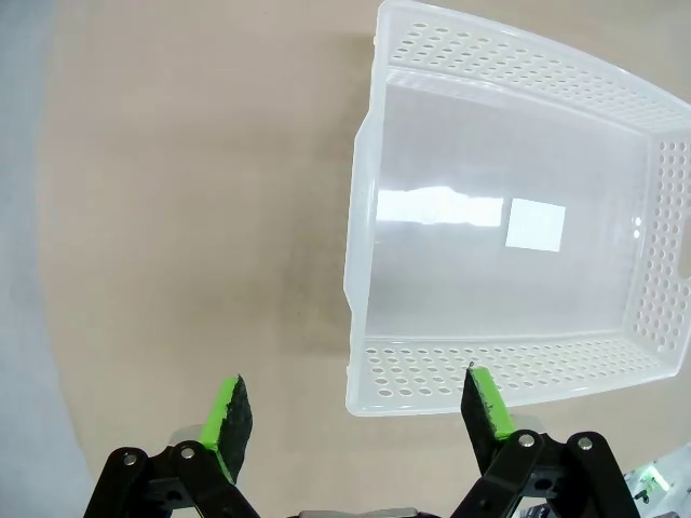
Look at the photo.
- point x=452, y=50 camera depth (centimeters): 19.3
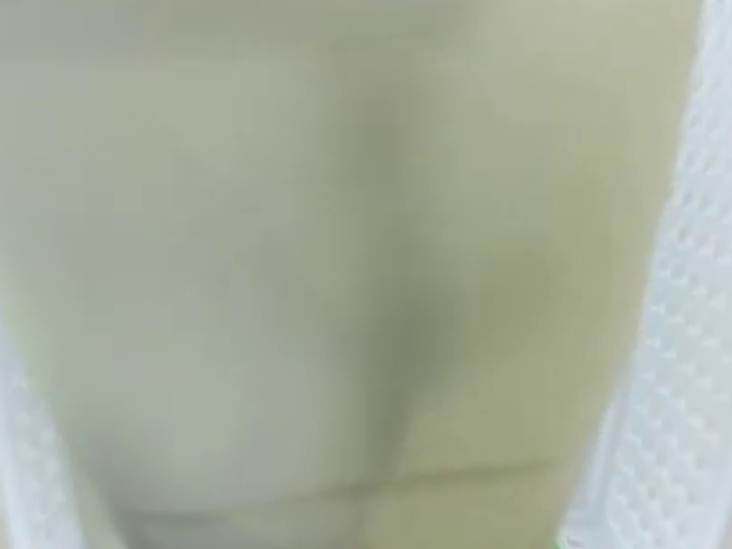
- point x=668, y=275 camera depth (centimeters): 22.5
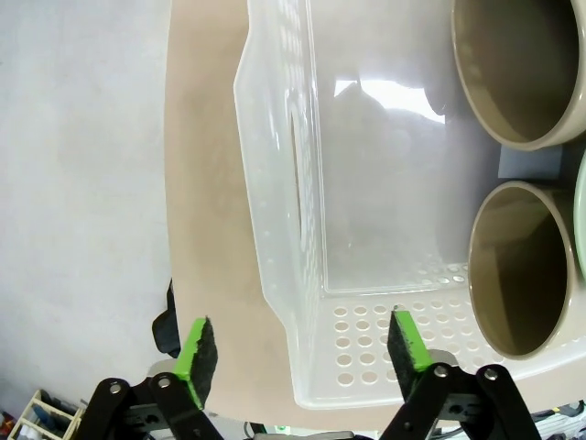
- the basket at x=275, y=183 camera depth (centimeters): 9.7
